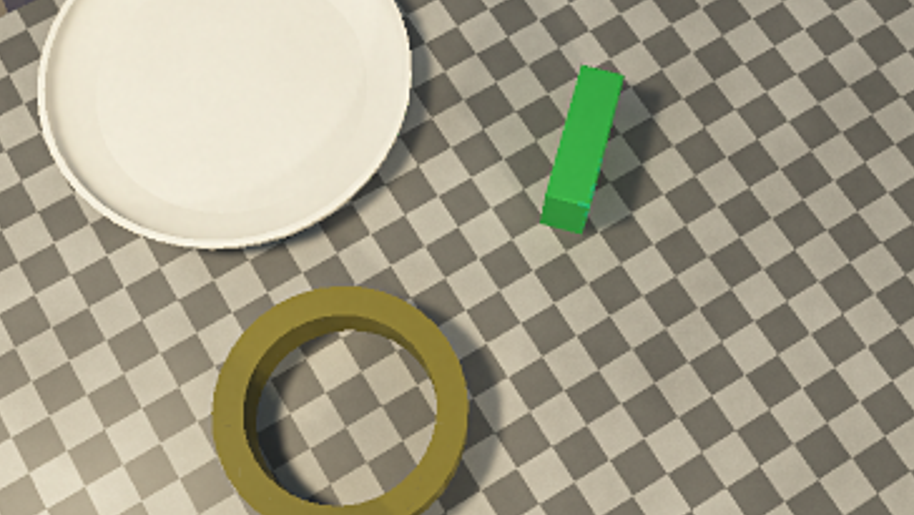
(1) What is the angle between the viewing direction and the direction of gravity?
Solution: 20°
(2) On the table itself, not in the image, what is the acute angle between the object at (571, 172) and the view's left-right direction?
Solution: 74°
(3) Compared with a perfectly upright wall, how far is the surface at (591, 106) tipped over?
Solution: 90°
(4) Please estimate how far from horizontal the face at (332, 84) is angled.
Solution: 0°
